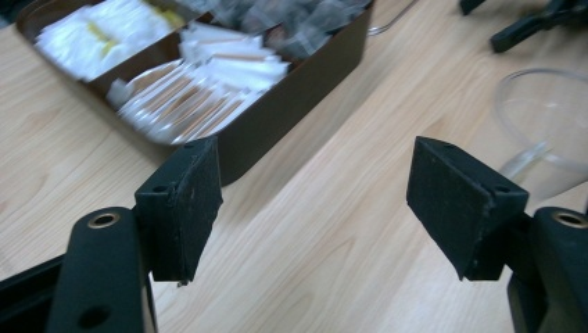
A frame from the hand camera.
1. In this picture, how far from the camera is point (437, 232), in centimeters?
9.2 cm
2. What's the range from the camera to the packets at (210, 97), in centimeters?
22.3 cm
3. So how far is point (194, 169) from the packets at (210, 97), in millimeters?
151 mm
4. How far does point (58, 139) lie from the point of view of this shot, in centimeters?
27.0 cm
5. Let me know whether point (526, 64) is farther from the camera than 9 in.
Yes
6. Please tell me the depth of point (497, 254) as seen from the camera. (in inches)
2.9 in
